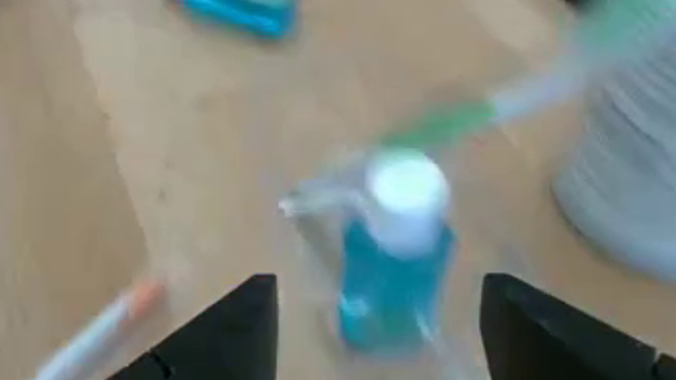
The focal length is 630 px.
Q: Give me the width of the white cap near 404,205, please.
1. 0.107 meters
2. 0.051 meters
3. 0.012 meters
4. 0.024 meters
A: 4. 0.024 meters
Q: Checking: how far is the white cap near 404,205 from my camera right now?
1. 0.775 meters
2. 1.630 meters
3. 0.175 meters
4. 0.368 meters
A: 3. 0.175 meters
